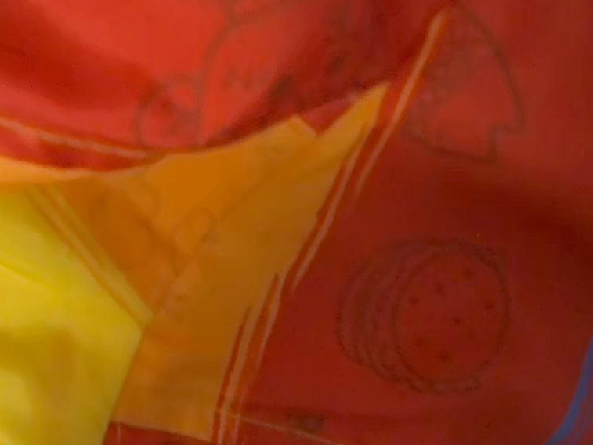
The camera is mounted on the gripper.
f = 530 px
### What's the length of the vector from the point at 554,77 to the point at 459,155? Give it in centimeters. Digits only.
1.8

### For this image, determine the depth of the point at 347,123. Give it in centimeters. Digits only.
10.5

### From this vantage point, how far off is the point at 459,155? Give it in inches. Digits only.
4.2

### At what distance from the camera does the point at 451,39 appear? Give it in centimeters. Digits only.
10.5

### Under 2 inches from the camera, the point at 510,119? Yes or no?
No.

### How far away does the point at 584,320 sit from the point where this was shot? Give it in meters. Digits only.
0.108

